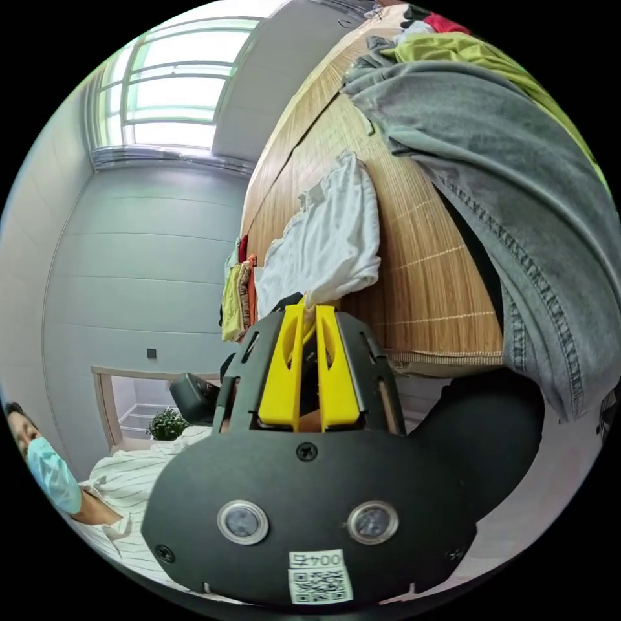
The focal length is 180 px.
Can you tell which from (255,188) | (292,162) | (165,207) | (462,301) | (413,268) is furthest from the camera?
(165,207)

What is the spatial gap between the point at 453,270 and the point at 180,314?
2.107 meters

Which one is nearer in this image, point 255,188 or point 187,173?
point 255,188

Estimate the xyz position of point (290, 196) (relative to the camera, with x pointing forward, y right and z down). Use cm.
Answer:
(52.9, -7.4, -39.9)

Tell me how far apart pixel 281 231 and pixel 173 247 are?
71.41 inches

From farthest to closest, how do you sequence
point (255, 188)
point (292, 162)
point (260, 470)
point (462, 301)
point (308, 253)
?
point (255, 188), point (292, 162), point (308, 253), point (462, 301), point (260, 470)

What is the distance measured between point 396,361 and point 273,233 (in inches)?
24.85

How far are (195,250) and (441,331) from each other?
225.6cm

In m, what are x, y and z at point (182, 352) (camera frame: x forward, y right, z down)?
(1.566, -1.355, 0.388)

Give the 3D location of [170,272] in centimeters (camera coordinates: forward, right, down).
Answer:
(155.8, -152.9, -45.8)

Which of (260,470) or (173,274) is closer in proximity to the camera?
(260,470)

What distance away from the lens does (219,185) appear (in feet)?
6.036

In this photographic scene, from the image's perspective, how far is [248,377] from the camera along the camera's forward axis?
0.234 feet

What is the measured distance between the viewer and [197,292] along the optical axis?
5.615 ft

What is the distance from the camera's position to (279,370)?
0.247 ft

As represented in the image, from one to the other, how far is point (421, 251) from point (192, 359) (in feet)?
6.779

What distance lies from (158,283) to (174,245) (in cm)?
46.5

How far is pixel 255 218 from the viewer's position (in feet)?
3.167

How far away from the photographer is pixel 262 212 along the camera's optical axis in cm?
83.4

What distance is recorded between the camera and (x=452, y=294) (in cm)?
14.6

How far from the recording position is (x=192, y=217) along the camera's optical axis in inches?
66.27

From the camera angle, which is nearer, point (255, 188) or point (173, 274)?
point (255, 188)

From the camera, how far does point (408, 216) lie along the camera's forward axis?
18.9cm
